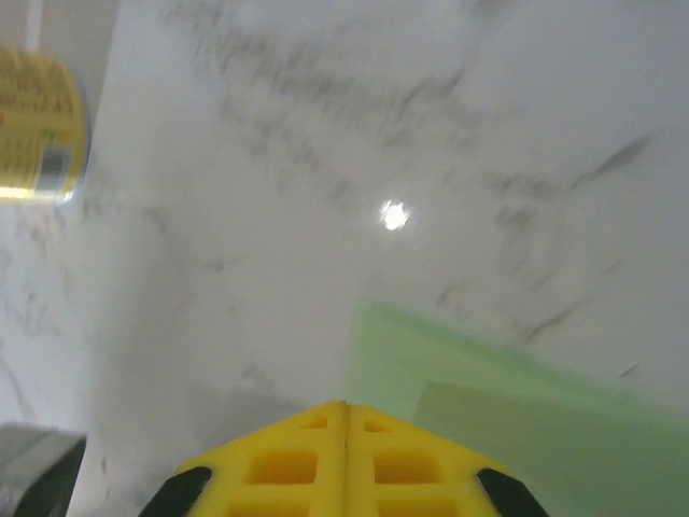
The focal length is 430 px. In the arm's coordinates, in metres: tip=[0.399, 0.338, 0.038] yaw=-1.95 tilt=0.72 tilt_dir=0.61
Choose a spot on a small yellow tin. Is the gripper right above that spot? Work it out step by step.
Small yellow tin: pixel (44, 119)
Spot straight below the gripper: (398, 395)
Offset right in the picture ≈ -0.165 m
Offset up in the picture ≈ 0.093 m
Picture right, in the arm's axes = (cos(yaw), sin(yaw)) = (cos(-1.95), sin(-1.95)) = (-0.370, -0.929)
Picture up, in the arm's axes = (-sin(yaw), cos(yaw)) = (0.929, -0.370)
Move = offset right × picture right + offset up × picture up = -0.165 × (-0.370, -0.929) + 0.093 × (0.929, -0.370) = (0.147, 0.119) m
Goal = tip + move = (0.399, 0.338) + (0.147, 0.119) = (0.546, 0.457) m
Length of the move = √(0.147² + 0.119²) = 0.189 m
Lined up (within 0.02 m)? 0.189 ≥ 0.02, so no
